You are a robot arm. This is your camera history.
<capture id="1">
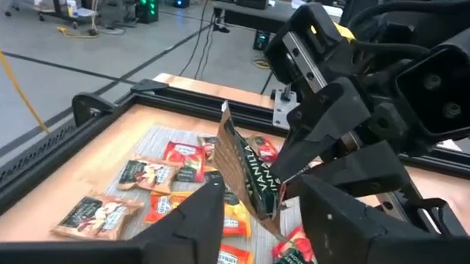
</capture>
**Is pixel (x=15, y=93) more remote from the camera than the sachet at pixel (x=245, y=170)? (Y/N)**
Y

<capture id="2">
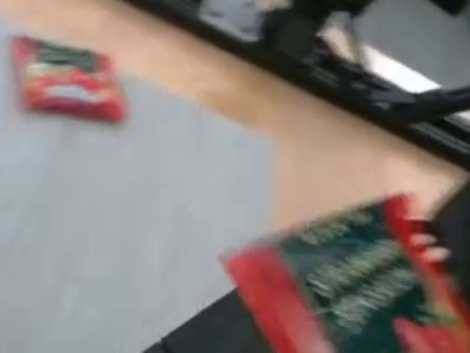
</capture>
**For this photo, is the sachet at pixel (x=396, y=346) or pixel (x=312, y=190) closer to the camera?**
The sachet at pixel (x=396, y=346).

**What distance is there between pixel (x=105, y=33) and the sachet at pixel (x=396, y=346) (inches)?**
Estimated: 16.1 in.

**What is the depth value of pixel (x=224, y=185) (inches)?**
About 16.0 in from the camera.

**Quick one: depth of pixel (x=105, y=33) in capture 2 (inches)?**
18.3 in from the camera.

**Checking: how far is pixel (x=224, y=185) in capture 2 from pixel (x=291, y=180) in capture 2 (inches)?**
Estimated: 2.5 in.

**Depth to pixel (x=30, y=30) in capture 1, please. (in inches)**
Maybe 127.3 in.

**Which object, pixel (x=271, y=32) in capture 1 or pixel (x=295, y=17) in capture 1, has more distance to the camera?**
Pixel (x=271, y=32) in capture 1 sits farther back.

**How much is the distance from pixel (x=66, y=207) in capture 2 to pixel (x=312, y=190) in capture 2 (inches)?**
It's about 7.5 in.

